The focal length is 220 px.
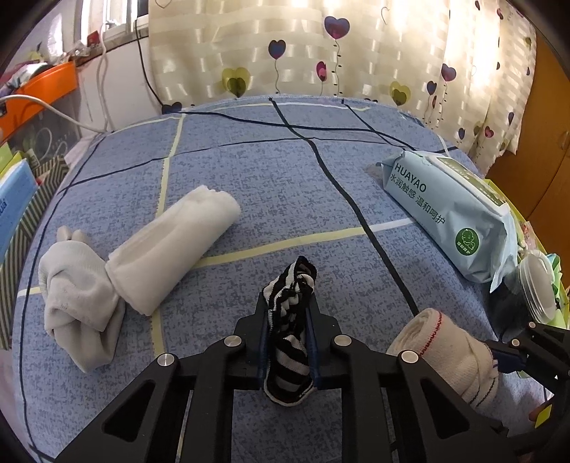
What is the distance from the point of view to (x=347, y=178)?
0.22 metres

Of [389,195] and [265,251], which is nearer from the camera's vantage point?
[265,251]

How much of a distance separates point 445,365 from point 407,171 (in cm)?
17.1

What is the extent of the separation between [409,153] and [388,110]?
1.140 ft

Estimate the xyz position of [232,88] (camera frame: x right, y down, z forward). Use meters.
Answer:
(-0.105, -0.312, 0.357)

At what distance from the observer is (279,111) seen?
1.101ft

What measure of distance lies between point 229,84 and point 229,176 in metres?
0.30

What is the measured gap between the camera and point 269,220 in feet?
0.56

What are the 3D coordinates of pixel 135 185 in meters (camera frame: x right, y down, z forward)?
(-0.155, -0.059, 0.186)

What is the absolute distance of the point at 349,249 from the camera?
0.16 meters

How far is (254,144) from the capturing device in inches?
9.60

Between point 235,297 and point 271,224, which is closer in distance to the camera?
point 235,297

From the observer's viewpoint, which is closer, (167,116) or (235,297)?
(235,297)

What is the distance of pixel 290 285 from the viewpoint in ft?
0.35

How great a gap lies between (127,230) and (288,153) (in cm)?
18.4

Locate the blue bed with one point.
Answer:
(249, 171)

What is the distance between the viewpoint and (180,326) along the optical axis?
11.3 cm

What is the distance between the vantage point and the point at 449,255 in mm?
158
